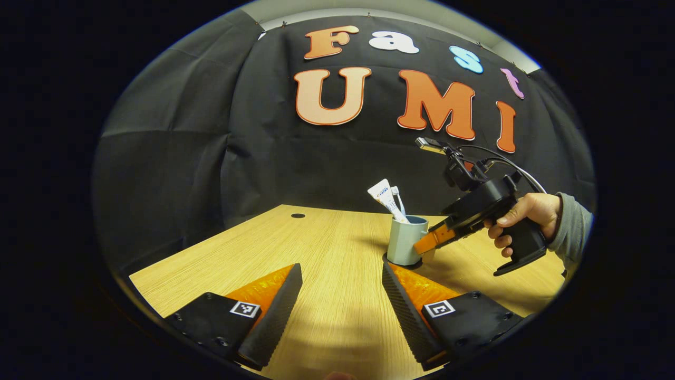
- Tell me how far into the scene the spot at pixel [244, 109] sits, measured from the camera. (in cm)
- Approx. 54.2 cm.
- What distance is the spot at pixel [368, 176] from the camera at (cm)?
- Approx. 66.2 cm.
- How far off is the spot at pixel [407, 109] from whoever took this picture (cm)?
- Approx. 55.0 cm.
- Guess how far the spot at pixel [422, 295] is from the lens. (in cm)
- Approx. 8.1 cm.
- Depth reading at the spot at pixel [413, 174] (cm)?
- Approx. 63.4 cm.
